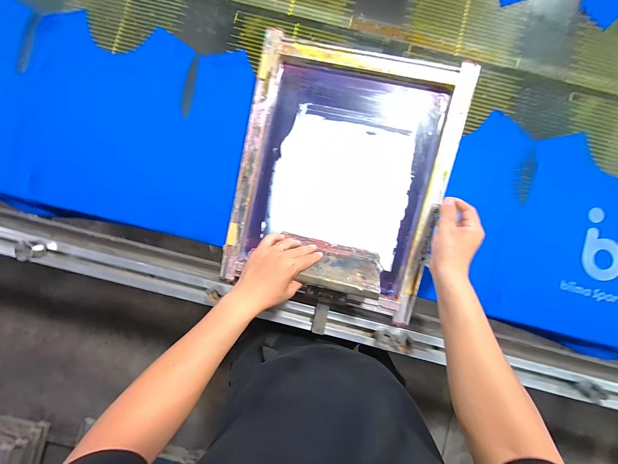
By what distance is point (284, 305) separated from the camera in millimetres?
563

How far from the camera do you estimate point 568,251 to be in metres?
0.583

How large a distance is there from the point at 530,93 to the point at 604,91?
16.3 cm

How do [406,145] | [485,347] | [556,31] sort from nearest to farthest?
1. [485,347]
2. [406,145]
3. [556,31]

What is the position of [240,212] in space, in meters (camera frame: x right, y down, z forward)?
(-0.143, -0.041, 0.543)

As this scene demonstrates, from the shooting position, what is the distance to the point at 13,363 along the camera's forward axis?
1248 millimetres

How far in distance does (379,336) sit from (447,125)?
429 mm

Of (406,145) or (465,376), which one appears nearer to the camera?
(465,376)

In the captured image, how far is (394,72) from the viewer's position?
0.503 metres

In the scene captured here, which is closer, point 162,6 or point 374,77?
point 374,77

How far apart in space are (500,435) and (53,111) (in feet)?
3.380

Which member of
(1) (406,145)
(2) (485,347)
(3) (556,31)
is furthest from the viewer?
(3) (556,31)

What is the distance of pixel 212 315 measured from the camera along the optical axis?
0.376 meters

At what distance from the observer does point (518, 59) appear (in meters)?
0.604

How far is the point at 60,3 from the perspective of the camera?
65.6 centimetres

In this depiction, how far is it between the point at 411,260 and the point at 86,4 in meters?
0.938

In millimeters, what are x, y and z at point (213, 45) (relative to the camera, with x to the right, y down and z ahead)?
(-223, -432, 611)

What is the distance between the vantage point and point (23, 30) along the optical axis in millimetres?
600

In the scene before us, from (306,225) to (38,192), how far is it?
610 mm

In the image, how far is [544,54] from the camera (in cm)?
61.9

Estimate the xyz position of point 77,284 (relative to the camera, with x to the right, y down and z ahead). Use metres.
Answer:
(-1.158, 0.264, 1.313)

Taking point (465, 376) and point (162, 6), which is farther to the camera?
point (162, 6)

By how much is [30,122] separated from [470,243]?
0.960 meters
